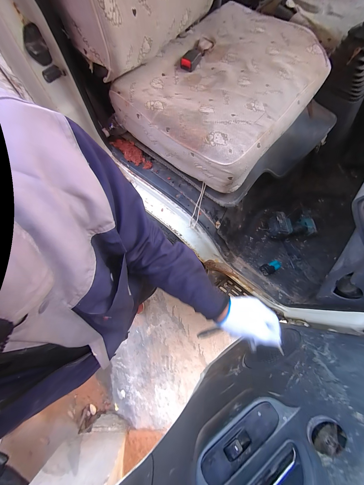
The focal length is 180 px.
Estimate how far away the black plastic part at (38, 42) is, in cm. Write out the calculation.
Edges: (25, 24), (46, 66)
True size ≈ 11.4 cm
Apparent size = √((46 - 25)² + (66 - 24)²) = 47 px
Depth = focal length · true size / apparent size = 180 · 11.4 / 47 = 43.7 cm
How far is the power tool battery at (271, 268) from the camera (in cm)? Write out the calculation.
Edges: (260, 271), (281, 264)
True size ≈ 9.9 cm
Apparent size = √((281 - 260)² + (271 - 264)²) = 22 px
Depth = focal length · true size / apparent size = 180 · 9.9 / 22 = 81.0 cm
